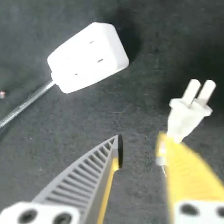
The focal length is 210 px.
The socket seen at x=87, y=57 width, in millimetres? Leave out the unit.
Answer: 33
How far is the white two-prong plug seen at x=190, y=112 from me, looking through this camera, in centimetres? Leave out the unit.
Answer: 12.9
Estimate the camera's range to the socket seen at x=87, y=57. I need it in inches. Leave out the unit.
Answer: 5.5
